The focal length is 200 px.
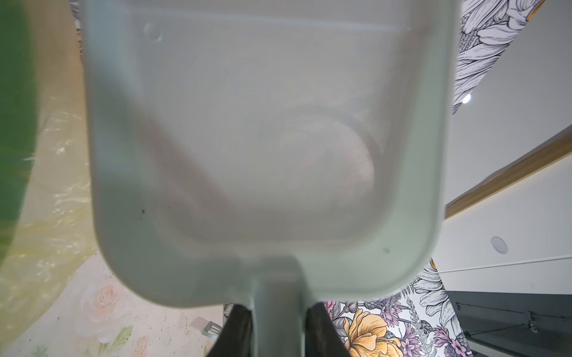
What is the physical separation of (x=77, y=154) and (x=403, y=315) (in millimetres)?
1103

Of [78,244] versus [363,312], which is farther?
[363,312]

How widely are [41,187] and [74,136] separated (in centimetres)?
3.2

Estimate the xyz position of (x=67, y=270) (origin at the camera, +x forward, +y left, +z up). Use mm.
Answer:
(121, 127, -56)

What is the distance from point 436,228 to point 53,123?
0.221 m

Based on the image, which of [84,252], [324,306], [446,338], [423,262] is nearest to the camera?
[324,306]

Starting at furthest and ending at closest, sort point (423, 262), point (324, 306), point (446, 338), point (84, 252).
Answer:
point (446, 338) > point (84, 252) > point (423, 262) > point (324, 306)

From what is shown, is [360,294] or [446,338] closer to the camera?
[360,294]

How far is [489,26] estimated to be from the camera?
1.365 ft

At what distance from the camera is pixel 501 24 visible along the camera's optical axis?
0.416 metres

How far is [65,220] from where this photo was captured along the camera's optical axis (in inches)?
4.69

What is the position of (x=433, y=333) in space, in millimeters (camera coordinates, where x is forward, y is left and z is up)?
(795, -614, -600)

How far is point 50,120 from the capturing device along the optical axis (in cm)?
11.5

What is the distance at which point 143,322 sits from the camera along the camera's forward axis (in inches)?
18.36

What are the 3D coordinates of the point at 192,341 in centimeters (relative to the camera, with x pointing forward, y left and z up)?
(62.3, 27.0, -49.5)

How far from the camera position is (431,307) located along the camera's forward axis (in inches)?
32.39

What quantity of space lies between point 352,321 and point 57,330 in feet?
2.995

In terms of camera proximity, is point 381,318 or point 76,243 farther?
point 381,318

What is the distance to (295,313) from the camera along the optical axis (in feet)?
0.243

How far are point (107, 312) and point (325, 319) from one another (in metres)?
0.516

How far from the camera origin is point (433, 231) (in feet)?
0.348

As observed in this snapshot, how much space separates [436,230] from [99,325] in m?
0.551

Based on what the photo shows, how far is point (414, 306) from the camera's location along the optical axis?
83.2 cm
